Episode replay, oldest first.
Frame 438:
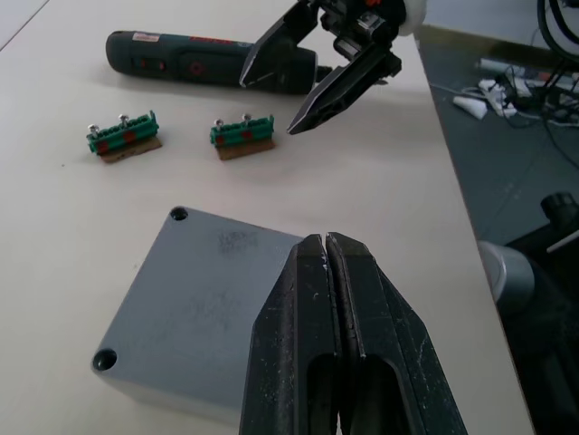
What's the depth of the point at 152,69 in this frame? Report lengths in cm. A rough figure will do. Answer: 29 centimeters
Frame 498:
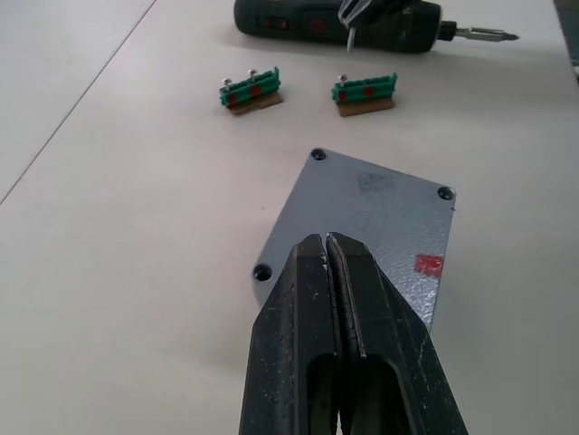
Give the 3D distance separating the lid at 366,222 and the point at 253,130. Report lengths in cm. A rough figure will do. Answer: 14 centimeters
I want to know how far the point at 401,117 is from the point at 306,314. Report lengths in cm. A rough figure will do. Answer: 24 centimeters
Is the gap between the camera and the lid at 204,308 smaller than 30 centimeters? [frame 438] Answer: yes
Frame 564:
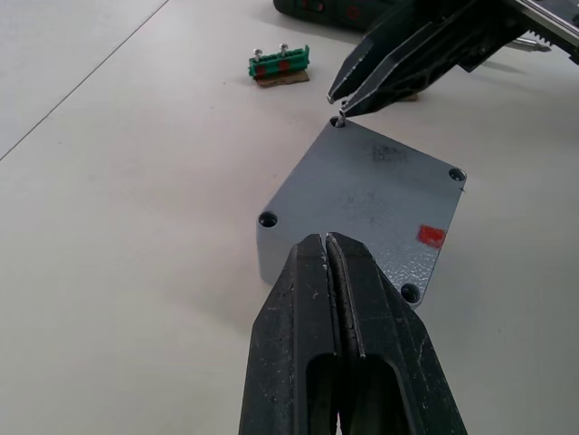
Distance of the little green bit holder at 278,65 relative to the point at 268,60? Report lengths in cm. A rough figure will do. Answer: 1 centimeter
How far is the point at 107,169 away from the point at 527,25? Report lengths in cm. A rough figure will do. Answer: 23 centimeters
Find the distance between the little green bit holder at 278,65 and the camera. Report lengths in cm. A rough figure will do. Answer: 27 centimeters
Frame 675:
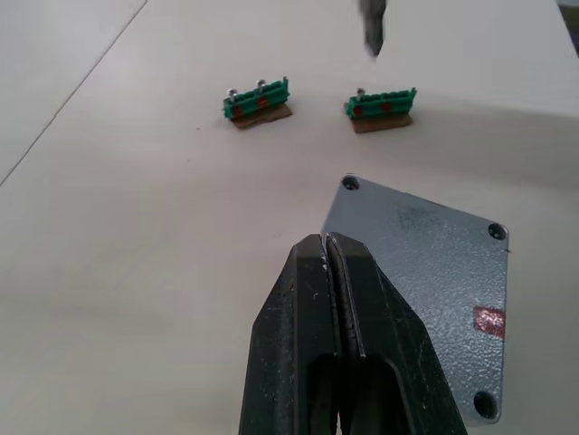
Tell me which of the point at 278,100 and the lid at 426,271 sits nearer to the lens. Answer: the lid at 426,271
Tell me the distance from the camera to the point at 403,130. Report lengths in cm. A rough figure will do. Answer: 25 centimeters
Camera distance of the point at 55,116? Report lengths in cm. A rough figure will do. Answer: 25 centimeters
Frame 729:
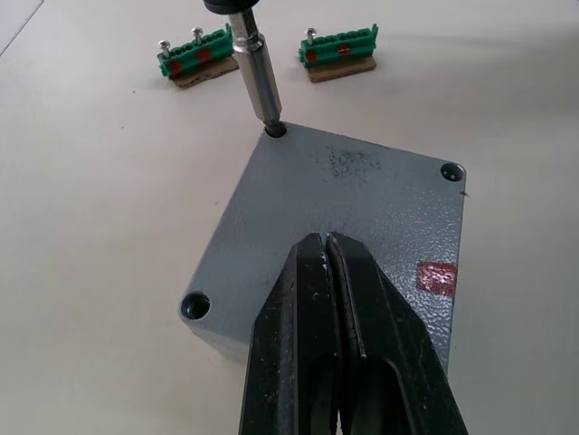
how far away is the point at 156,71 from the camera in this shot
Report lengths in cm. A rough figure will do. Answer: 23 centimeters
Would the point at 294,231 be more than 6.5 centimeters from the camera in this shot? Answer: yes
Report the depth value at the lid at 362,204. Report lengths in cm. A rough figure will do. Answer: 11 centimeters
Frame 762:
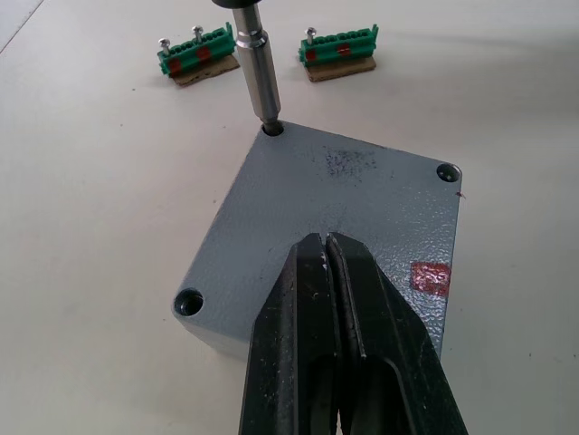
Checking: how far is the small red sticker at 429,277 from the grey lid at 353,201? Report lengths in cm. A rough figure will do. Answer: 3 centimeters
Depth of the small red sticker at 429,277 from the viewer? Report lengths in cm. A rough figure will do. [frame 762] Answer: 10 centimeters
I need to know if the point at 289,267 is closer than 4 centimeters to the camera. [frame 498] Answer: no
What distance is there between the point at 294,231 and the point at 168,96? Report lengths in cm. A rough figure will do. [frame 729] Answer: 16 centimeters
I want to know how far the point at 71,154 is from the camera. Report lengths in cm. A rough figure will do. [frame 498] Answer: 25 centimeters
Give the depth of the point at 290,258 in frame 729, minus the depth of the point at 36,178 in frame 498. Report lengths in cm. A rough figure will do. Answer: -16 centimeters
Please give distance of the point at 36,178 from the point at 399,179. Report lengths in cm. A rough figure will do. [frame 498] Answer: 24 centimeters
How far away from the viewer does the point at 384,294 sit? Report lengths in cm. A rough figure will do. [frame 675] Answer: 7 centimeters
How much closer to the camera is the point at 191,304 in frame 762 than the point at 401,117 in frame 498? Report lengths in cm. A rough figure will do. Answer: 16 centimeters
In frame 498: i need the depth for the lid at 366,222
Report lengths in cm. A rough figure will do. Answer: 15 centimeters
